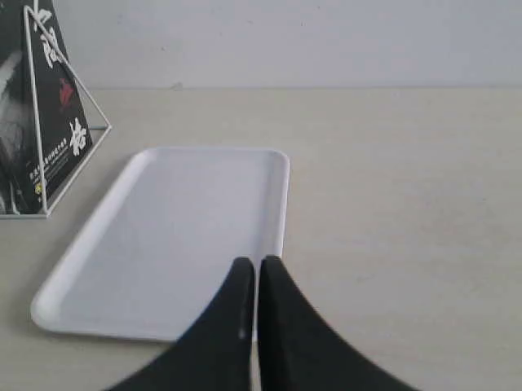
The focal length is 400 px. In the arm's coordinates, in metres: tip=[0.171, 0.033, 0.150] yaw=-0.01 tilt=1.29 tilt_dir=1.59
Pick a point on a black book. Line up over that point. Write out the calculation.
Black book: at (56, 122)
Where the gripper would land: below the image
Offset right in the image ≈ -0.236 m
Offset up in the image ≈ 0.330 m
Image right, in the arm's axes = (cos(yaw), sin(yaw)) = (cos(-0.01), sin(-0.01)) = (1.000, -0.010)
Image up, in the arm's axes = (-sin(yaw), cos(yaw)) = (0.010, 1.000)
Move = offset right × image right + offset up × image up = -0.236 × (1.000, -0.010) + 0.330 × (0.010, 1.000) = (-0.233, 0.332) m
Goal = tip + move = (0.171, 0.033) + (-0.233, 0.332) = (-0.062, 0.365) m
Distance to move = √((-0.233)² + 0.332²) = 0.406 m
Lined up before the move (within 0.02 m)? 0.406 ≥ 0.02, so no
